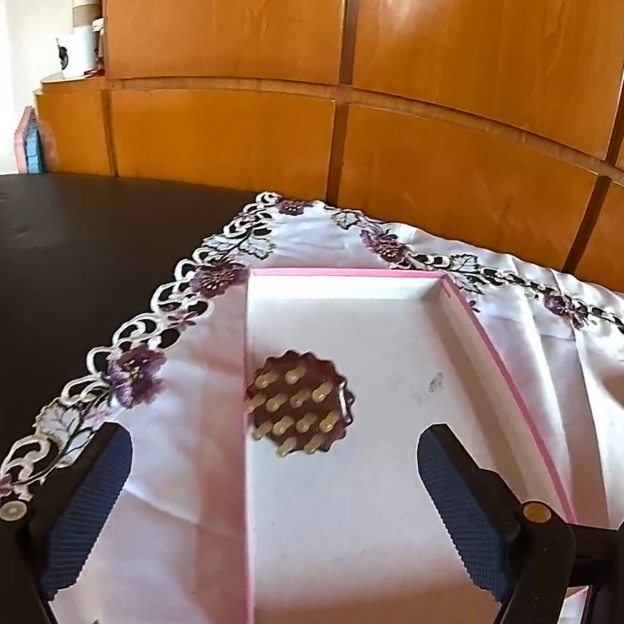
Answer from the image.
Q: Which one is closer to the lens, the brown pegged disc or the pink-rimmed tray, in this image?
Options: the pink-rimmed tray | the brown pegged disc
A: the brown pegged disc
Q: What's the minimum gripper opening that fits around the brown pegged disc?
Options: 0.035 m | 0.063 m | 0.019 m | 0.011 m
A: 0.063 m
